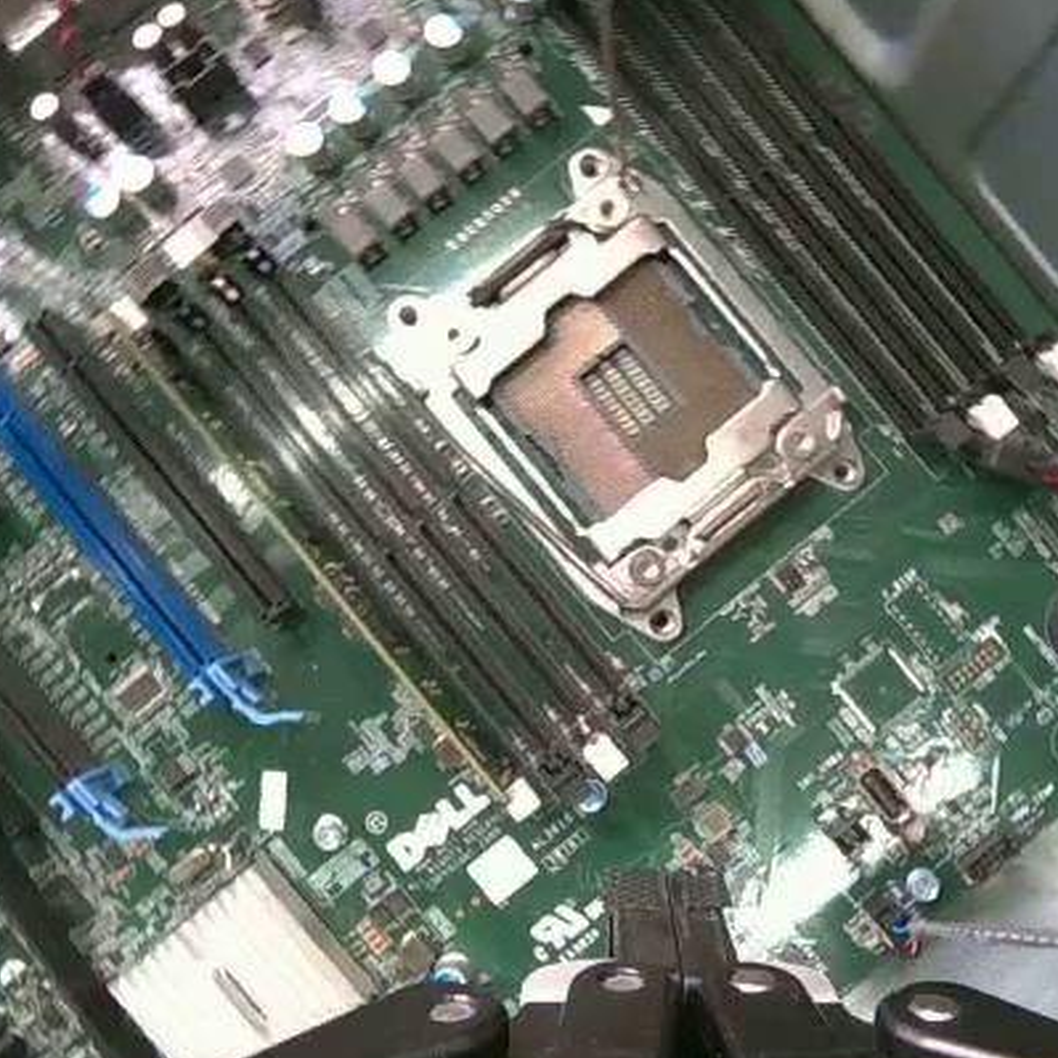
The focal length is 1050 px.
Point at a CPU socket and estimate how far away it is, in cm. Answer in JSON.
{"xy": [621, 383], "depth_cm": 25.0}
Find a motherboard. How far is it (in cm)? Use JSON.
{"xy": [385, 494], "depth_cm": 24.7}
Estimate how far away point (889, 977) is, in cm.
25.1
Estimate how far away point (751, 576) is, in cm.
25.1
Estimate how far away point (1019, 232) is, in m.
0.24
